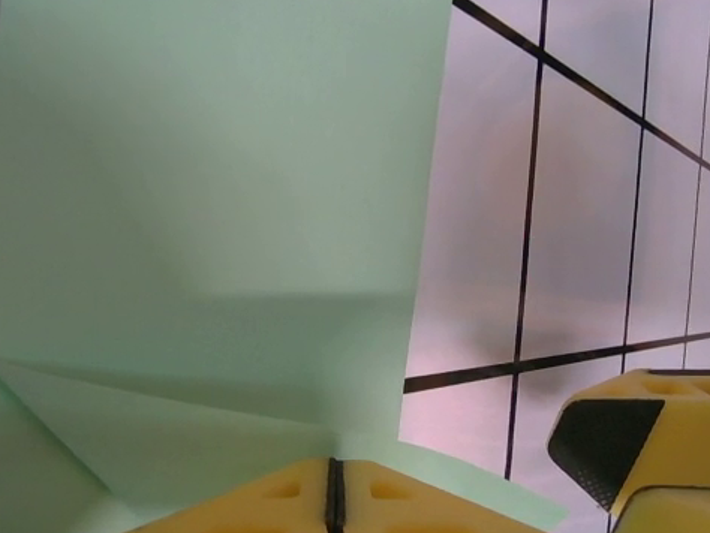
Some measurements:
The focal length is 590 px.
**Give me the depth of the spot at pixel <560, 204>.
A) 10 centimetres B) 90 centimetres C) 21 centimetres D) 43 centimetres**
C

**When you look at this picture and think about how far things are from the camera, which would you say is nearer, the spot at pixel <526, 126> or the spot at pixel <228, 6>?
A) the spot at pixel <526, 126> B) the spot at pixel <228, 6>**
B

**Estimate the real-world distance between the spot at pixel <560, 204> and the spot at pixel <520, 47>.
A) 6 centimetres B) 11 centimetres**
A

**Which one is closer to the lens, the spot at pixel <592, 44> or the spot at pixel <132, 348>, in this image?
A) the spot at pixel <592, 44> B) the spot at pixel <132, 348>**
B

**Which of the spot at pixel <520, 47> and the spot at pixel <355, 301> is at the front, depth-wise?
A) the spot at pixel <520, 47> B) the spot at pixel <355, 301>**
B

